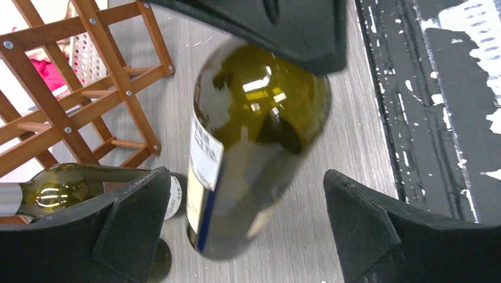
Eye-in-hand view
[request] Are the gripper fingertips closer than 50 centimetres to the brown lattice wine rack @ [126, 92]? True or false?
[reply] True.
